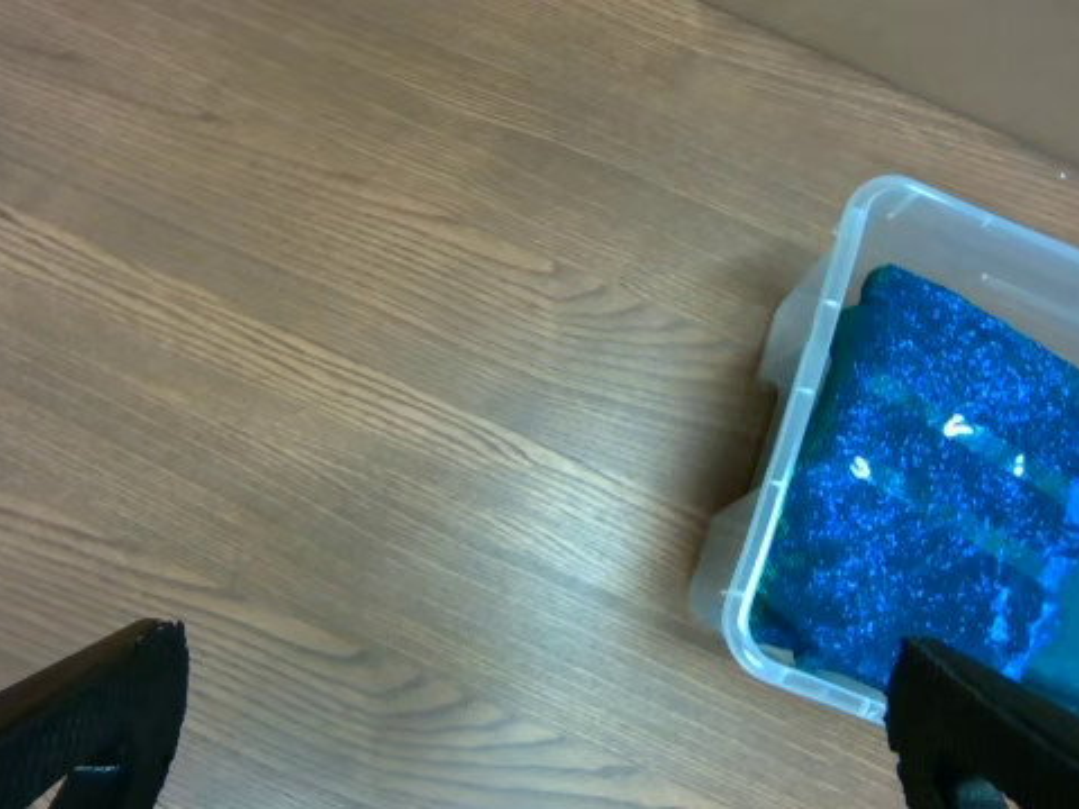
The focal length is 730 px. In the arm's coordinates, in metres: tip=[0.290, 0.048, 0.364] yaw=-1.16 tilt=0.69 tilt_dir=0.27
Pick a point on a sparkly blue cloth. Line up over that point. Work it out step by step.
Sparkly blue cloth: at (963, 473)
Where the gripper would land: (461, 596)
Error right in the picture: about 0.250 m
Error up in the picture: about 0.065 m
Picture right, in the arm's axes = (cos(yaw), sin(yaw)) = (cos(-1.16), sin(-1.16)) = (0.399, -0.917)
Picture up, in the arm's axes = (-sin(yaw), cos(yaw)) = (0.917, 0.399)
Move = error right * picture right + error up * picture up = 0.250 * (0.399, -0.917) + 0.065 * (0.917, 0.399) = (0.159, -0.203) m
New position = tip + move = (0.290, 0.048) + (0.159, -0.203) = (0.449, -0.155) m
Distance to move = sqrt(0.159^2 + (-0.203)^2) = 0.258 m
Already lined up (within 0.02 m)? 0.258 >= 0.02, so no
